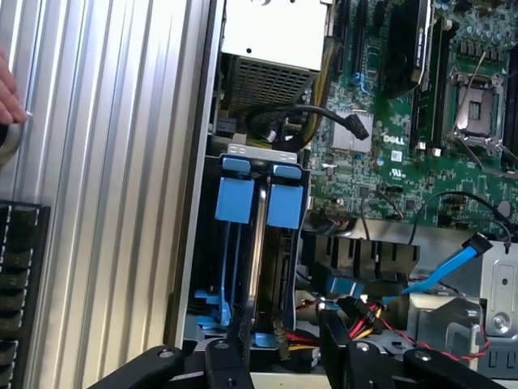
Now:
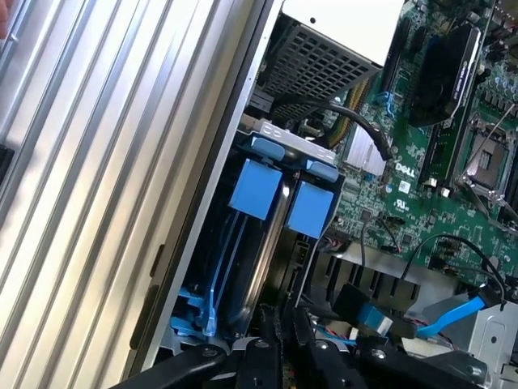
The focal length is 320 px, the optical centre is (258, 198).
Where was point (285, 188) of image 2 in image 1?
[262, 192]
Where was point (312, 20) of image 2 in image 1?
[249, 50]
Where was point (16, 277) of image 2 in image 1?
[76, 308]
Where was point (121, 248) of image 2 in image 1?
[153, 267]
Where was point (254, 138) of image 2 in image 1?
[224, 158]
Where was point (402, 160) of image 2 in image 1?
[389, 132]
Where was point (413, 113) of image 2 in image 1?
[387, 86]
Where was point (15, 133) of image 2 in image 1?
[47, 191]
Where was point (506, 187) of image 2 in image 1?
[503, 131]
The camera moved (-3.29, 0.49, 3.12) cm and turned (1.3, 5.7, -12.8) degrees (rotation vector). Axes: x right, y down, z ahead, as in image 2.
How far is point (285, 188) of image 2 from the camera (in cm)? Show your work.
Same point in image 1: (262, 192)
Lens distortion: small
Corrected for the turn = (262, 192) rotated by (-1.3, -5.7, 12.8) degrees = (231, 197)
Parallax in x = 231 - 285 = -54 px
Pixels from centre = 231 - 258 = -27 px
Depth = (focal length * move right - pixels from centre * move ahead) / parallax = (320 * (-3.29) - (-27) * 3.12) / (-54) = (-1052.8 - (-84.24)) / (-54) = -968.56 / (-54) = 17.9 cm
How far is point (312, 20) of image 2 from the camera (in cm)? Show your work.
Same point in image 1: (249, 50)
Lens distortion: small
Corrected for the turn = (249, 50) rotated by (-1.3, -5.7, 12.8) degrees = (250, 56)
Parallax in x = 250 - 312 = -62 px
Pixels from centre = 250 - 258 = -8 px
Depth = (focal length * move right - pixels from centre * move ahead) / parallax = (320 * (-3.29) - (-8) * 3.12) / (-62) = (-1052.8 - (-24.96)) / (-62) = -1027.84 / (-62) = 16.6 cm
